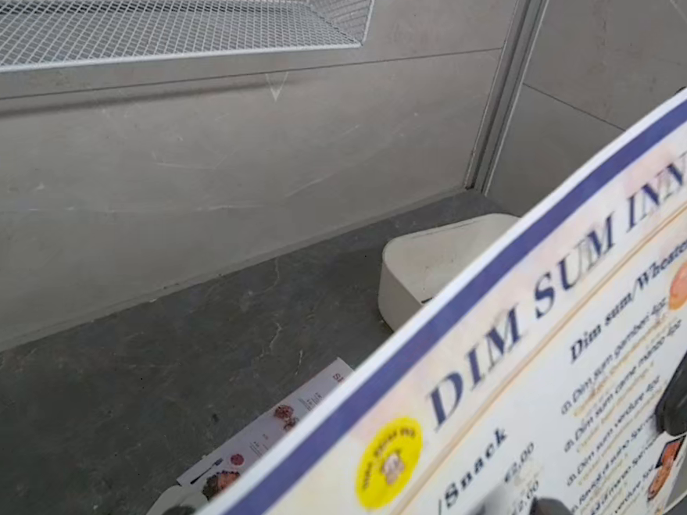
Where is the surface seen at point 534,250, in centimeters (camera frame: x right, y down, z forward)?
(2.9, -0.1, 7.9)

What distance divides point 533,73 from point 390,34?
314 mm

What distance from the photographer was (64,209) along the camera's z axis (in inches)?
20.42

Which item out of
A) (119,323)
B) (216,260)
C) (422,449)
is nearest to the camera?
(422,449)

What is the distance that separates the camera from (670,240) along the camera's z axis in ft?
0.368

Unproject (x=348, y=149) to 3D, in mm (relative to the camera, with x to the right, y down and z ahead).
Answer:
(8, -141, 724)

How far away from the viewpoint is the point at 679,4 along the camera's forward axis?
2.193 ft

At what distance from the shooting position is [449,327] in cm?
7.1

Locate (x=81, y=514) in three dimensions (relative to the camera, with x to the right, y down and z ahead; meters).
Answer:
(-0.200, 0.184, 0.417)

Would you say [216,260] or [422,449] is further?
[216,260]

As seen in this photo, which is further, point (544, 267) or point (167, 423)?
point (167, 423)

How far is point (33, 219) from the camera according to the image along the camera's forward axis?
19.92 inches

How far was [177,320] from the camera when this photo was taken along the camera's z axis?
1.923 ft

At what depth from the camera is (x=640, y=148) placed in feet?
0.303

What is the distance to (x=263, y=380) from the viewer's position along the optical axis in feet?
1.765

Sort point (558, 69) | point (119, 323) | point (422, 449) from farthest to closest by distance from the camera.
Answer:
1. point (558, 69)
2. point (119, 323)
3. point (422, 449)

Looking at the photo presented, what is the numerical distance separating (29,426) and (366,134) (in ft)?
1.654

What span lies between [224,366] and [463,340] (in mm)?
499

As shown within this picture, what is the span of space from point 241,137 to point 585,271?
554mm

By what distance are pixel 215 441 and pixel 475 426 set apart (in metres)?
0.439

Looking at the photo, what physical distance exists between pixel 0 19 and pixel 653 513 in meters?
0.462

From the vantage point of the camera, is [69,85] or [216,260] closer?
[69,85]

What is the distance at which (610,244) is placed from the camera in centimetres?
9.5
